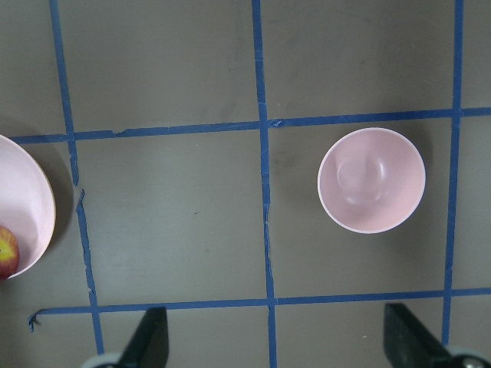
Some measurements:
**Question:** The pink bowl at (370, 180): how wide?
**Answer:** 11.8 centimetres

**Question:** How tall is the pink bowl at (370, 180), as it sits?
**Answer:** 5.1 centimetres

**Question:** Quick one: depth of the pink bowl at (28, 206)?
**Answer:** 46.3 centimetres

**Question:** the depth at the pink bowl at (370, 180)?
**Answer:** 45.0 centimetres

